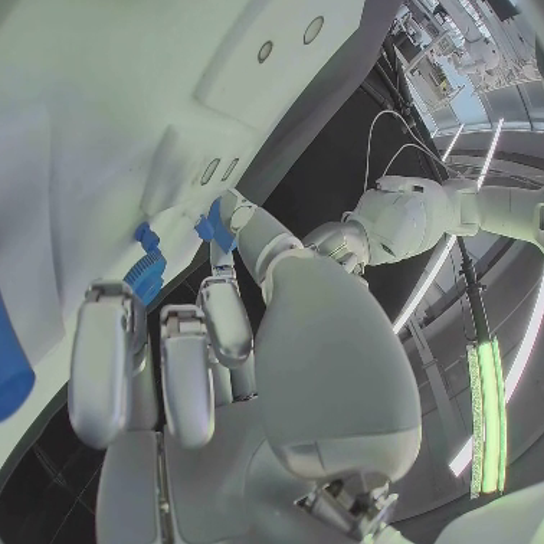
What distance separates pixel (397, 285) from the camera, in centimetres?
109.6
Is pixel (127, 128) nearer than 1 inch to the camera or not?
no
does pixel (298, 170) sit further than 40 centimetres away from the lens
yes
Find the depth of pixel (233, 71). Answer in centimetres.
8.5
